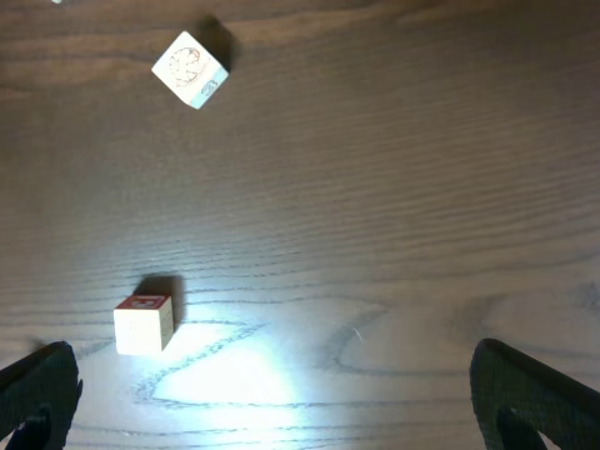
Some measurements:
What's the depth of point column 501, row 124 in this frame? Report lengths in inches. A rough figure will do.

10 inches

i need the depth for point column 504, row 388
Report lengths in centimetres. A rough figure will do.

8 centimetres

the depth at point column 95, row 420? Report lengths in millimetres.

294 millimetres

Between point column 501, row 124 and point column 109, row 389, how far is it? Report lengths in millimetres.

327 millimetres

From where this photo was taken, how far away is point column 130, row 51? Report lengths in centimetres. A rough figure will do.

26 centimetres

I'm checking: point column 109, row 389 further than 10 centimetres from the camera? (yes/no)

yes

